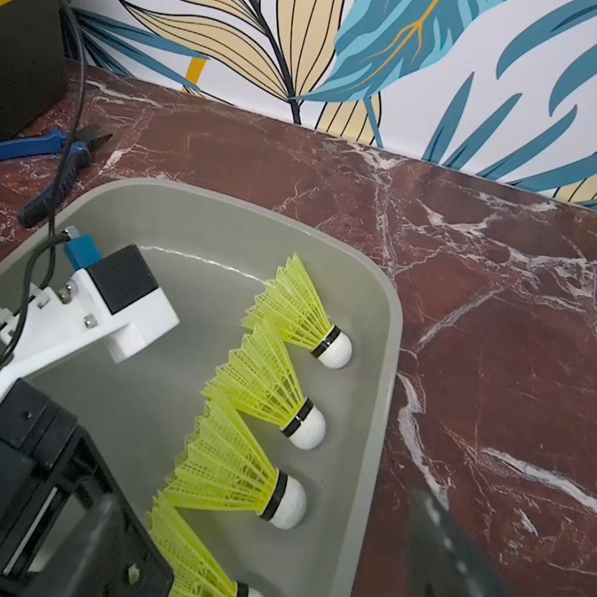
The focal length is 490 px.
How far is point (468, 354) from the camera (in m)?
0.388
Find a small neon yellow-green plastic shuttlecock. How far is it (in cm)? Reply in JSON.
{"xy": [224, 477], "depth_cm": 26.4}
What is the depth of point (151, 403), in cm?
32.9
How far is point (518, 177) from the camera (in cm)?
58.7
